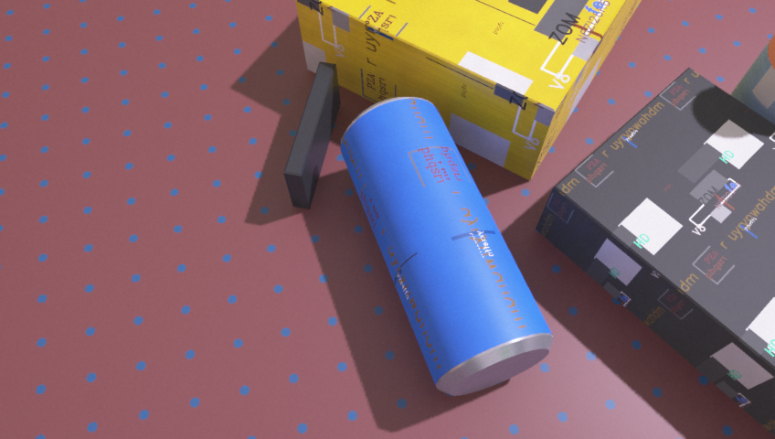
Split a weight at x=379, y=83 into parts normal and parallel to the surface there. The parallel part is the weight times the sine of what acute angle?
90°

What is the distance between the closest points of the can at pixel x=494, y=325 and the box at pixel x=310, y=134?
1.3 cm

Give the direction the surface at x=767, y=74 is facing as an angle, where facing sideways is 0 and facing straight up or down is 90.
0°

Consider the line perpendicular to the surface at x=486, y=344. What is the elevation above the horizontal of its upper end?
76°

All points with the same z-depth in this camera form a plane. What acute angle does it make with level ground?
28°

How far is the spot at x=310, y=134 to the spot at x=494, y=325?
13.3 cm

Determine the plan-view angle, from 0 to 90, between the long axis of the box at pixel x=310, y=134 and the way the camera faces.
12°

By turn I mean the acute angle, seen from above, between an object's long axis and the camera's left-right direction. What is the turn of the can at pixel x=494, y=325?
70°

